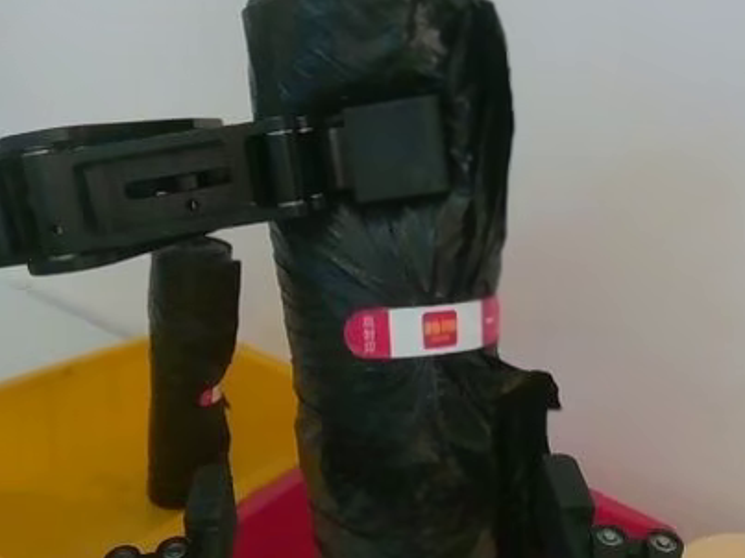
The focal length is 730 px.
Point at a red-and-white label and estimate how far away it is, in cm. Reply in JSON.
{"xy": [378, 335], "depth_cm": 14.7}
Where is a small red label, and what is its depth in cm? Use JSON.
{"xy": [439, 326], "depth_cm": 14.7}
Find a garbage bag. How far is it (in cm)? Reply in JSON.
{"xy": [394, 433], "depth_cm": 15.4}
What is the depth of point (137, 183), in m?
0.131
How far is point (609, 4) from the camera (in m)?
0.377
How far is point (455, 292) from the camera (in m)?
0.147
